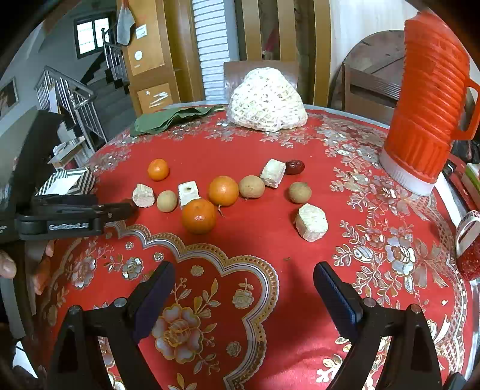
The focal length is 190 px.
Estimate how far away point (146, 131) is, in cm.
39.1
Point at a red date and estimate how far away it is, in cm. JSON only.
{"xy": [294, 167], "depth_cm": 22.4}
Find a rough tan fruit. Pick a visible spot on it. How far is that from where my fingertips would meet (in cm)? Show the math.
Where the fingertips would meet: at (242, 263), depth ≈ 12.9 cm
Rough tan fruit: at (252, 187), depth ≈ 19.5 cm
Ahead = object depth − fingertip depth = 19.5 − 12.9 = 6.6 cm
Right of the fingertips ≈ 1.1 cm
Down from the fingertips ≈ -6.3 cm
Distance = √(ahead² + right² + down²) = √(6.6² + 1.1² + (-6.3)²) = 9.2 cm
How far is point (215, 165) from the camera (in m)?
0.26
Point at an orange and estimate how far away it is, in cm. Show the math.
Position in the image: (199, 213)
Edges: (181, 216), (216, 216)
Apparent size = 216 − 181 = 35 px
Actual size ≈ 3.3 cm
Distance = focal length × actual size / apparent size = 190 × 3.3 / 35 = 17.9 cm
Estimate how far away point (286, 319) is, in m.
0.12
